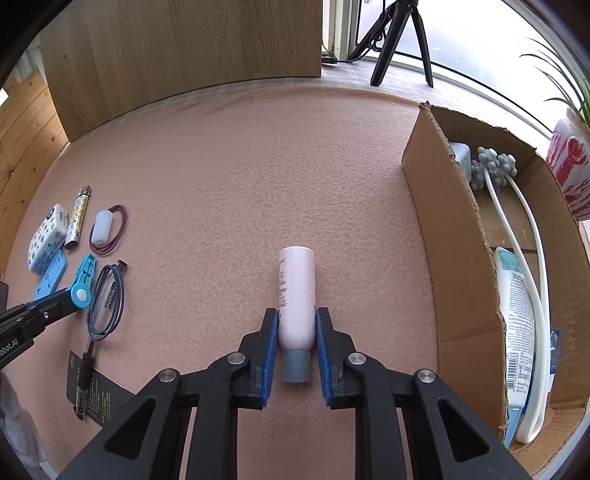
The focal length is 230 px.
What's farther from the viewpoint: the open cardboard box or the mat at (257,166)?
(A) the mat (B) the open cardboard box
(A) the mat
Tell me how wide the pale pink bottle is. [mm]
18 mm
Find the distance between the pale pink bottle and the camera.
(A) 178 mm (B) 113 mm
(B) 113 mm
